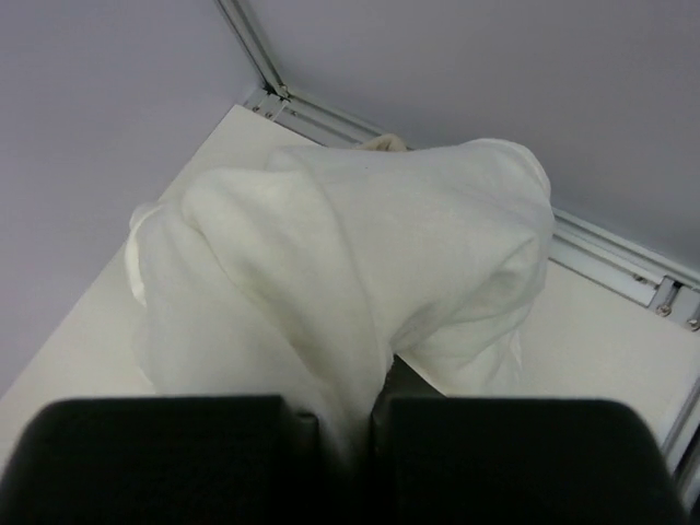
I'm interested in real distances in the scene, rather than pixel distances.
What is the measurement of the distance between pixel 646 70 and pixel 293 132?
0.460m

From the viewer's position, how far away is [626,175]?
16.63 inches

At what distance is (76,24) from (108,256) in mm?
317

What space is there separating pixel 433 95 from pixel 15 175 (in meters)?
0.498

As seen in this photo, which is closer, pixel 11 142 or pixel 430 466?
pixel 430 466

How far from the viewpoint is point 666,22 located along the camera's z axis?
286 mm

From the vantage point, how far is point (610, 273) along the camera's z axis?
19.14 inches

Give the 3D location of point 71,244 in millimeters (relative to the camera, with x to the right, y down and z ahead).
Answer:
(-394, -32, 590)

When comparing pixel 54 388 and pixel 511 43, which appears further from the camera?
pixel 54 388

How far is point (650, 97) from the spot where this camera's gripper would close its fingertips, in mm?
341

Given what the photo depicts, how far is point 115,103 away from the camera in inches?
21.42

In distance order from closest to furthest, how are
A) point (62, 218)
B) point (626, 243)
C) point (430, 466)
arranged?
1. point (430, 466)
2. point (626, 243)
3. point (62, 218)

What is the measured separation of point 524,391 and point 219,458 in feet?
1.583

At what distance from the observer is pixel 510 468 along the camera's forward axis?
30 millimetres

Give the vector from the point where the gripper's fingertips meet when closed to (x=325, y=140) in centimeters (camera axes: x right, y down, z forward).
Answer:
(-4.2, -21.3, 50.4)

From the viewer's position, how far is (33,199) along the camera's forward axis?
0.521m

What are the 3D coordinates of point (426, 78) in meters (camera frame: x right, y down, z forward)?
(0.082, -0.216, 0.487)

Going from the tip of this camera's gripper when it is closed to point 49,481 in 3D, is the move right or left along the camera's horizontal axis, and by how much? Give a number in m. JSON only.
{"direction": "left", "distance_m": 0.020}

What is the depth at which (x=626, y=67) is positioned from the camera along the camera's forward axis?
0.328 metres

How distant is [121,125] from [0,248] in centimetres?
21.3

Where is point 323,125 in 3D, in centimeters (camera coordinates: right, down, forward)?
(-4.9, -22.3, 67.1)

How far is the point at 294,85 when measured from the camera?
0.704m

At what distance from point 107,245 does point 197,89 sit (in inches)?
10.59

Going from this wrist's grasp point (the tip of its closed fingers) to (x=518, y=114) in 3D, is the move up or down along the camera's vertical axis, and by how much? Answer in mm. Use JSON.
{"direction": "up", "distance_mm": 179}

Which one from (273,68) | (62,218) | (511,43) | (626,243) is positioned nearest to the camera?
(511,43)

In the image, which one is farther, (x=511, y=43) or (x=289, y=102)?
(x=289, y=102)

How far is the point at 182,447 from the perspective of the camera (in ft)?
0.104
